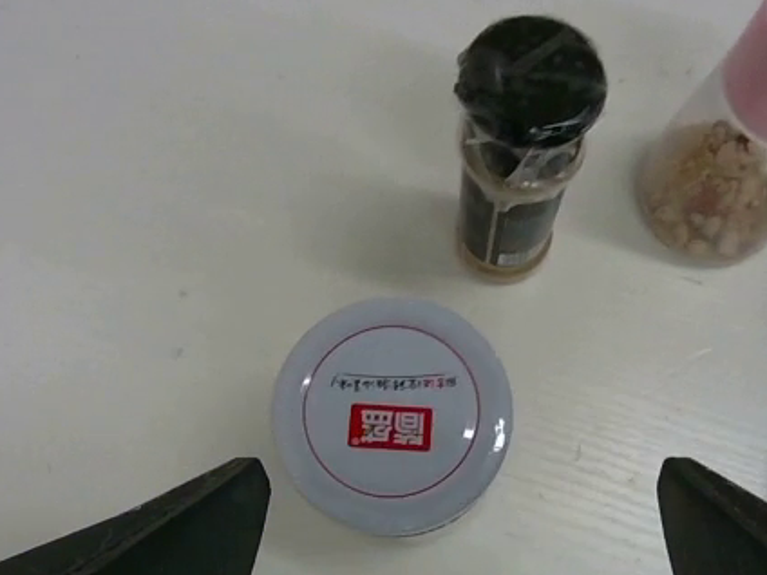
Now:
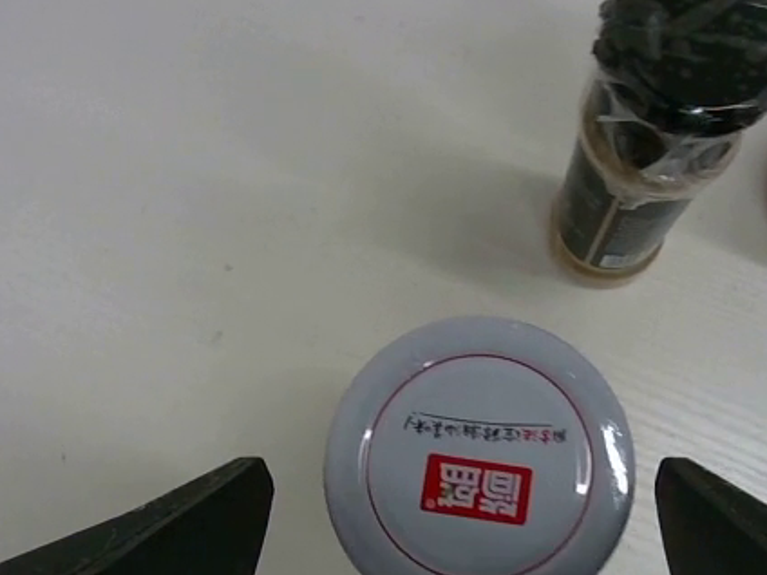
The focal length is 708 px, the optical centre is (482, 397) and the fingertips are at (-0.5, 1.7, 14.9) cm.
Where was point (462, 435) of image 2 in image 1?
[376, 387]
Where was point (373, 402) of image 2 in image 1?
[305, 368]
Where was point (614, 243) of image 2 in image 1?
[504, 243]
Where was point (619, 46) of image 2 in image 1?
[472, 86]
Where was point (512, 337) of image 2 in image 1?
[410, 310]
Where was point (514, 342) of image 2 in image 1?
[412, 314]
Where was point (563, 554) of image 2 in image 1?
[460, 470]
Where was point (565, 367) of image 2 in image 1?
[453, 330]
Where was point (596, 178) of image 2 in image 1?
[477, 190]
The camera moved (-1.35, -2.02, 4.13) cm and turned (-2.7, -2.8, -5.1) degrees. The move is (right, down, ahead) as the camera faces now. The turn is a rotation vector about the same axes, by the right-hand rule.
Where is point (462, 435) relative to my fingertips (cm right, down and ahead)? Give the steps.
Match in image 1: (376, 387)
Lens distortion: small
With the camera's turn undone = (376, 387) rotated by (2.7, 2.8, 5.1) degrees = (414, 346)
Disparity in y = 346 - 435 = -89 px
Pixels from centre = 346 - 397 = -51 px
Depth = (focal length * move down - pixels from centre * move ahead) / disparity = (708 * (-2.02) - (-51) * 4.13) / (-89) = (-1430.16 - (-210.63)) / (-89) = -1219.53 / (-89) = 13.7 cm
Right of the camera = (x - centre x) * depth / focal length = (462 - 482) * 13.7 / 708 = -0.4 cm
Down from the camera = (y - centre y) * depth / focal length = (435 - 397) * 13.7 / 708 = 0.7 cm
From the fingertips = (right, down, depth) - fingertips = (-0.4, 0.7, 13.7) - (-0.5, 1.7, 14.9) = (0.1, -1.0, -1.2) cm
Between the fingers? maybe
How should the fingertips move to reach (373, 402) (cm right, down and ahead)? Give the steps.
Match in image 1: (305, 368)
Lens distortion: small
With the camera's turn undone = (305, 368) rotated by (2.7, 2.8, 5.1) degrees = (345, 321)
Disparity in y = 321 - 402 = -81 px
Pixels from centre = 321 - 397 = -76 px
Depth = (focal length * move down - pixels from centre * move ahead) / disparity = (708 * (-2.02) - (-76) * 4.13) / (-81) = (-1430.16 - (-313.88)) / (-81) = -1116.28 / (-81) = 13.8 cm
Right of the camera = (x - centre x) * depth / focal length = (373 - 482) * 13.8 / 708 = -2.1 cm
Down from the camera = (y - centre y) * depth / focal length = (402 - 397) * 13.8 / 708 = 0.1 cm
From the fingertips = (right, down, depth) - fingertips = (-2.1, 0.1, 13.8) - (-0.5, 1.7, 14.9) = (-1.6, -1.6, -1.1) cm
Between the fingers? no
